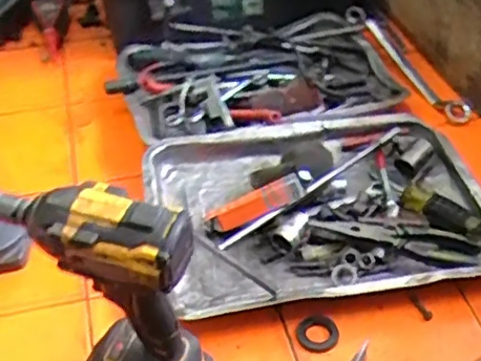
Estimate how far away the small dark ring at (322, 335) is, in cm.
67.4
